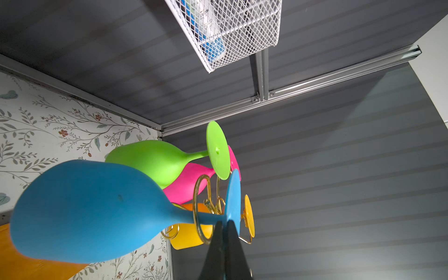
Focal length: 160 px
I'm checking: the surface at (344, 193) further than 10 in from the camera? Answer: yes
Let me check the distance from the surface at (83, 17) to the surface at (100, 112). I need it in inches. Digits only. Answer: 9
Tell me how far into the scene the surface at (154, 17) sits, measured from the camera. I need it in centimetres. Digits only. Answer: 28
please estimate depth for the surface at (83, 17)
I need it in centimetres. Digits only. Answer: 26
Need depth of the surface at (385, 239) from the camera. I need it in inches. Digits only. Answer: 18
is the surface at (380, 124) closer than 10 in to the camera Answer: no
